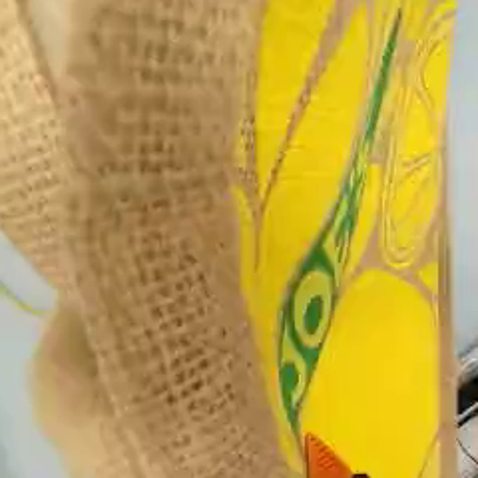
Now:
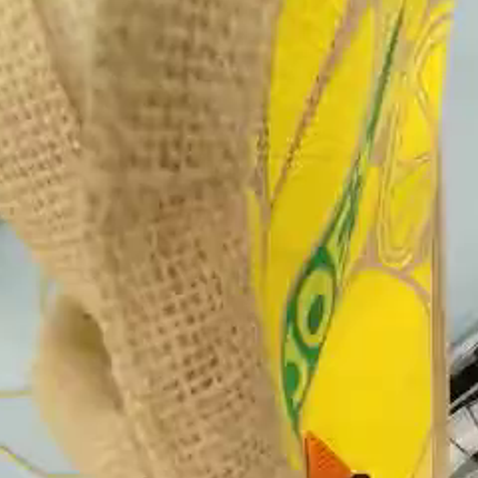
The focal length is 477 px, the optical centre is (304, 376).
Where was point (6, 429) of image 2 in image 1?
out of view
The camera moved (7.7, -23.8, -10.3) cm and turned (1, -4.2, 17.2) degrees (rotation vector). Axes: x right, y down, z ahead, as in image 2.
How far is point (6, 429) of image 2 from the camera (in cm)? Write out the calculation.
Same point in image 1: out of view, so can't triangulate
Estimated depth: about 133.6 cm
